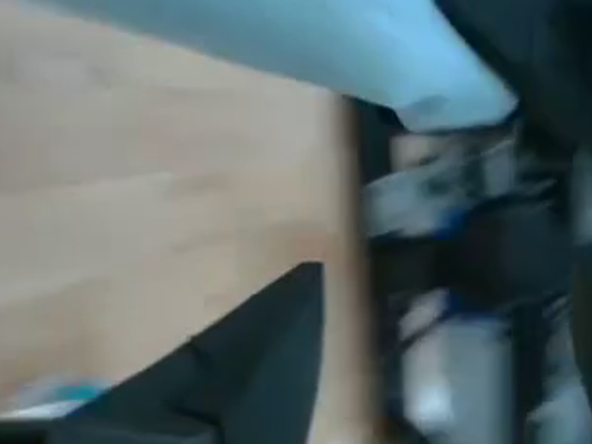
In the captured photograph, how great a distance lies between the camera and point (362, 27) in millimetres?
152

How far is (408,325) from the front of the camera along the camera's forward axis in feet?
1.931

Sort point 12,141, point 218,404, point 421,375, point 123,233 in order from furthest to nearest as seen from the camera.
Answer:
point 421,375 > point 123,233 > point 12,141 > point 218,404

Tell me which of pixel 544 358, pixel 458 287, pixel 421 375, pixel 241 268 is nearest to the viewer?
pixel 241 268

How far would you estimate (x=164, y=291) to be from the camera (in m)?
0.363

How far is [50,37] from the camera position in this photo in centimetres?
30.0

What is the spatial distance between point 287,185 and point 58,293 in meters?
0.197

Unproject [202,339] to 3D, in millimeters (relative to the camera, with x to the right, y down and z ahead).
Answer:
(-11, 14, 79)

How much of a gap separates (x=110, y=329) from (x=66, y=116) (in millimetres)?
107

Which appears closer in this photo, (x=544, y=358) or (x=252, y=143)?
(x=252, y=143)

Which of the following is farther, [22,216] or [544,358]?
[544,358]

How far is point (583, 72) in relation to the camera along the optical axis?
0.181m

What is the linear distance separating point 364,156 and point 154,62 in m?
0.255

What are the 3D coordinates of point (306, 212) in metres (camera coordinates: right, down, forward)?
(0.010, -0.008, 0.489)

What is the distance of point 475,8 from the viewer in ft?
0.519

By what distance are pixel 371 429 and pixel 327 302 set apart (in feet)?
0.492

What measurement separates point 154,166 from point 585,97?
24.0 centimetres

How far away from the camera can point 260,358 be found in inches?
2.85

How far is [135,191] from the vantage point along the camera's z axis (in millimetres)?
344

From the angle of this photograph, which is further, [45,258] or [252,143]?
[252,143]

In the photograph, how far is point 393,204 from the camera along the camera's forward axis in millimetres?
573

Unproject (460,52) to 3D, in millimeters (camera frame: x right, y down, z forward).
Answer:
(47, -48, 169)

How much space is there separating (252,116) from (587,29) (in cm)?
27.8
